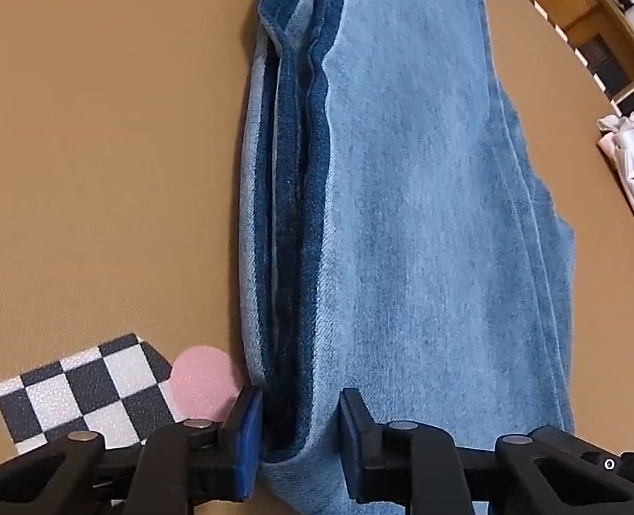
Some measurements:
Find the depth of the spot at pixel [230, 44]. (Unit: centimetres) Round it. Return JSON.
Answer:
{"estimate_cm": 25}
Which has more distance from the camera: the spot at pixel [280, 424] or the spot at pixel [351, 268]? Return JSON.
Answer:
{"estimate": "spot at pixel [351, 268]"}
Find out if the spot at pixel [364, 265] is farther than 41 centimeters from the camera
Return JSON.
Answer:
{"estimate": false}
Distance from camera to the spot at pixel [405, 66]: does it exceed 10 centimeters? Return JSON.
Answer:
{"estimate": true}
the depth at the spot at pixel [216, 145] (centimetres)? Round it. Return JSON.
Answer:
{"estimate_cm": 22}
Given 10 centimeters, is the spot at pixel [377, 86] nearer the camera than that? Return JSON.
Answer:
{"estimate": false}
